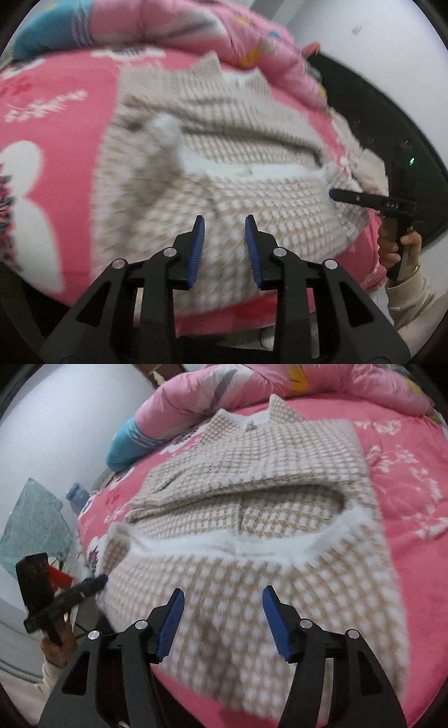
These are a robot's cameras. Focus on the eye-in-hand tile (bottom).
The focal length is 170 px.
Tell me the distance from the viewpoint to the spot at (x=108, y=432).
Approximately 1.609 metres.
Tell me the distance from the viewpoint to the spot at (x=214, y=614).
Approximately 0.145 metres.
Tell me the distance from the viewpoint to the spot at (x=201, y=550).
Approximately 0.188 metres.
Tell me the distance from the viewpoint to the spot at (x=282, y=614).
Approximately 0.085 metres.
